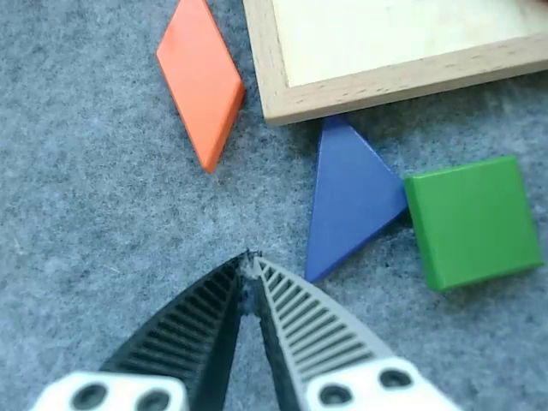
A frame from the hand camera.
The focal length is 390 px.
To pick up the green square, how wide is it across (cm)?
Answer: approximately 3 centimetres
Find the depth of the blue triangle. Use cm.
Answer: approximately 13 centimetres
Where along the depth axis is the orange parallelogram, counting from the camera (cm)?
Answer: approximately 14 centimetres
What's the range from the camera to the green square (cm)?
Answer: approximately 11 centimetres
